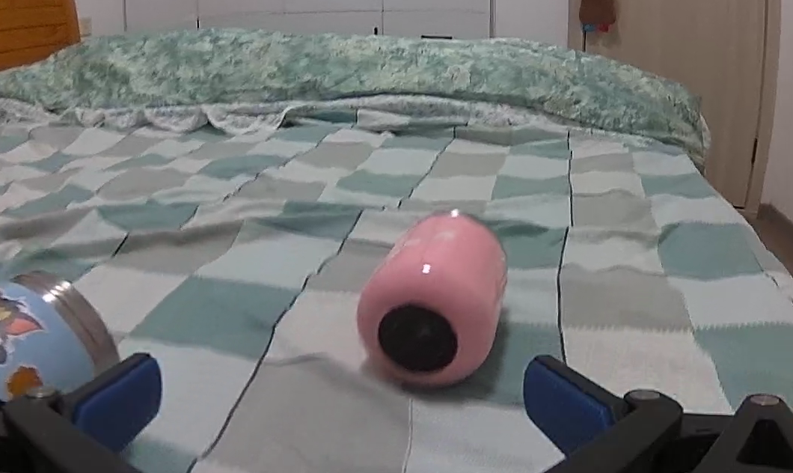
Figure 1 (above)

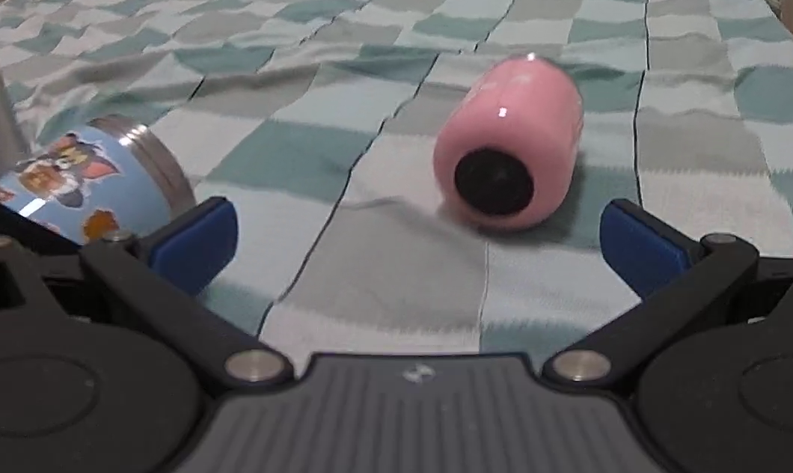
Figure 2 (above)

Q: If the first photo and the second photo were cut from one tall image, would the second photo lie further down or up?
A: Down.
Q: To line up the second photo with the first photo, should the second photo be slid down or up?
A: Down.
